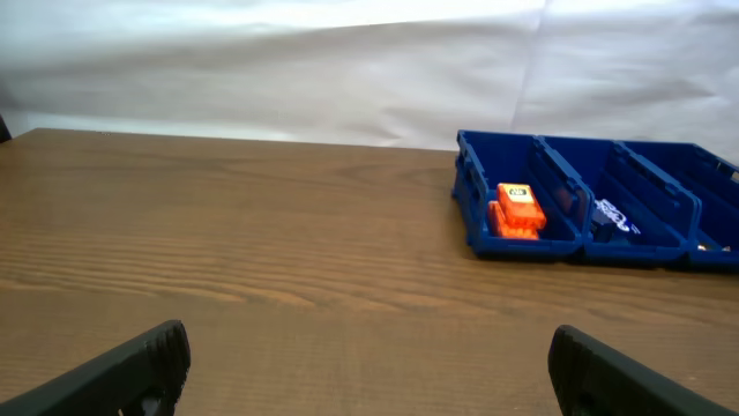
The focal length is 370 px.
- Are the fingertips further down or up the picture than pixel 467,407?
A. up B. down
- A
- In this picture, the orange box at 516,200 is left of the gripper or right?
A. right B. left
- A
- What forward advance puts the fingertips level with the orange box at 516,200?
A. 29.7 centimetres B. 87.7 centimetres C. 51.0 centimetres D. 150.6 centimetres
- A
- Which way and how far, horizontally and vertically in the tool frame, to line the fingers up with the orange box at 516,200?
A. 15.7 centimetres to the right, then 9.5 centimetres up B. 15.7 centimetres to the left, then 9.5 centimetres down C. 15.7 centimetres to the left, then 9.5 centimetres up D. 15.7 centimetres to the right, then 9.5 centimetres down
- D
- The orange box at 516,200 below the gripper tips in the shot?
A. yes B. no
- B
